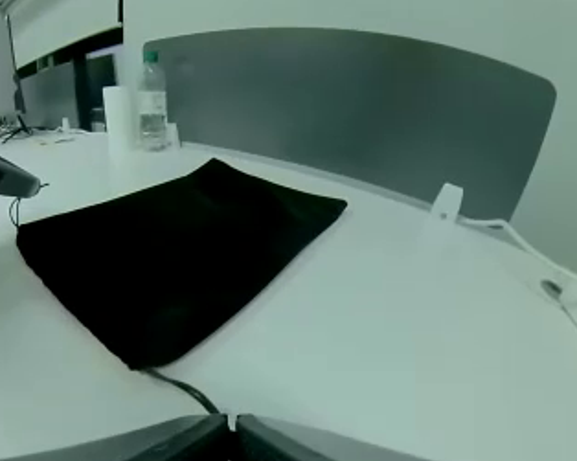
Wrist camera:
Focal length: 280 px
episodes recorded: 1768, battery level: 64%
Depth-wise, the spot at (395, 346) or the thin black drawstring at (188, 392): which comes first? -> the thin black drawstring at (188, 392)
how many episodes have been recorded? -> 1768 episodes have been recorded.
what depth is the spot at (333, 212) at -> roughly 36.8 centimetres
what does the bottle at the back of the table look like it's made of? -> clear plastic
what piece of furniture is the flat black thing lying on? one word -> table
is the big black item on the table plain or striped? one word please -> plain
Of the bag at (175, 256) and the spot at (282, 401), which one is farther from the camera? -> the bag at (175, 256)
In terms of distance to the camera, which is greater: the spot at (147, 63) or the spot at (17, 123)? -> the spot at (17, 123)
